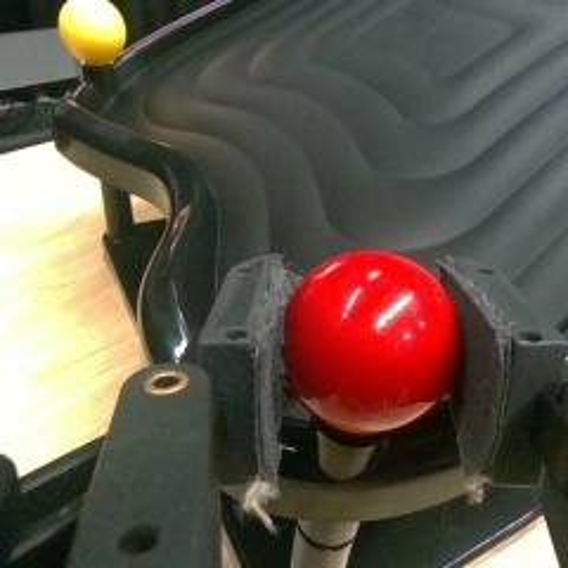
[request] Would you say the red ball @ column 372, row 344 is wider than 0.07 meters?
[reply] no
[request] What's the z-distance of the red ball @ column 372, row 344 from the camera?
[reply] 0.081 meters
